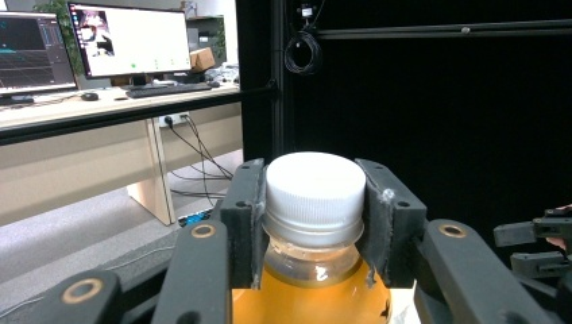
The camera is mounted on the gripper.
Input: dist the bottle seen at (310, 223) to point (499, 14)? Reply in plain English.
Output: About 1126 millimeters apart.
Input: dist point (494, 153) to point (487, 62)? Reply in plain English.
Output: About 295 millimeters apart.
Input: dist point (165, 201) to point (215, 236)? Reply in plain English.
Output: About 1710 millimeters apart.
